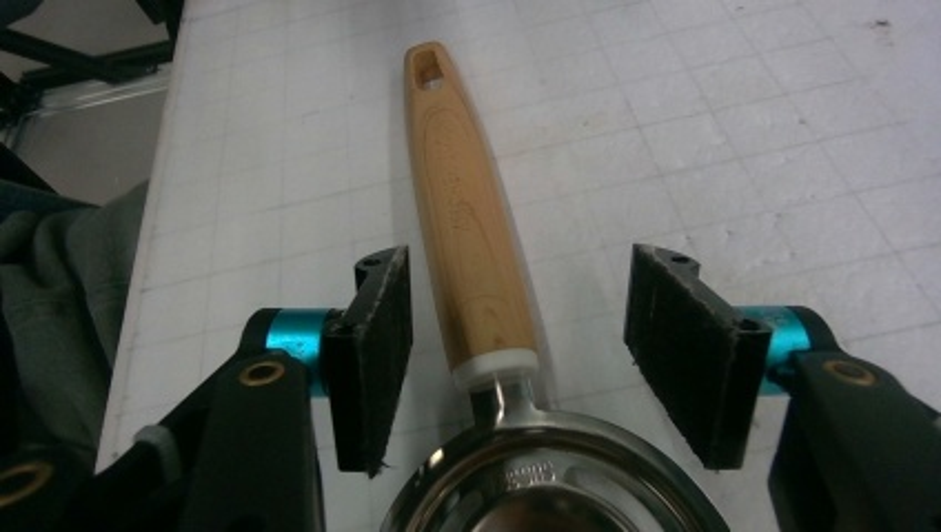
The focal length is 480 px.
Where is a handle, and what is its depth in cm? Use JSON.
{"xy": [478, 287], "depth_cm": 11.6}
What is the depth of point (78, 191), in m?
1.125
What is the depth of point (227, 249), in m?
0.156
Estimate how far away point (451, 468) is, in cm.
10.1
